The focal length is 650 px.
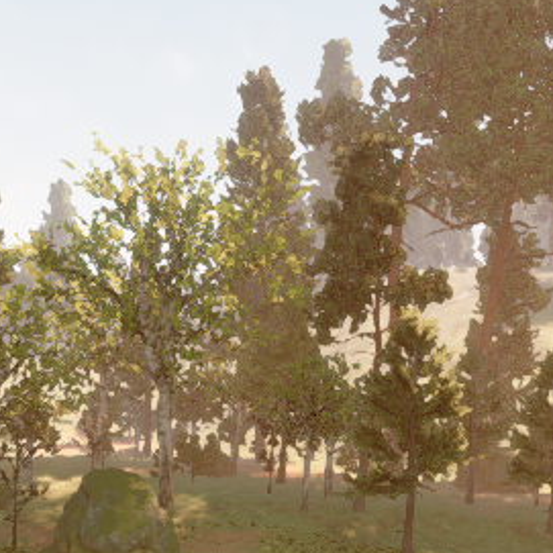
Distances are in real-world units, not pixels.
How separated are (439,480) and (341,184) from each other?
110ft

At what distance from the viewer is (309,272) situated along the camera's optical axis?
145ft

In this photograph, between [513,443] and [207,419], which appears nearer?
[513,443]

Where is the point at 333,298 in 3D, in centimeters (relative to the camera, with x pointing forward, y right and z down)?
(4019, 344, 168)

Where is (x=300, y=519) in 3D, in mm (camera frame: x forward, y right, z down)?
(38762, 1558, 15280)

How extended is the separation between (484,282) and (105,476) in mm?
40785

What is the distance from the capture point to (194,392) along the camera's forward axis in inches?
2424

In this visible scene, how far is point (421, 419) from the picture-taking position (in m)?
34.4

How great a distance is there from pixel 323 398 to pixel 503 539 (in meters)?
14.4

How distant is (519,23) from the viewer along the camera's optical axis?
184ft

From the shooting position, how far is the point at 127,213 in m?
39.5

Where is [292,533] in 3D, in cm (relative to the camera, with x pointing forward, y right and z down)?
(3656, 99, 1532)

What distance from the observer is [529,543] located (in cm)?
3781

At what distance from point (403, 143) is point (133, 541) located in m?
28.3

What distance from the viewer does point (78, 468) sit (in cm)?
5617

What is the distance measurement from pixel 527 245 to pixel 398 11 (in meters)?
24.5

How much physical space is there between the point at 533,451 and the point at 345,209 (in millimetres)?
19261

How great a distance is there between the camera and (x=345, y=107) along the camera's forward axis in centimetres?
6136

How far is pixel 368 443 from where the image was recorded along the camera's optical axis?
35.8m
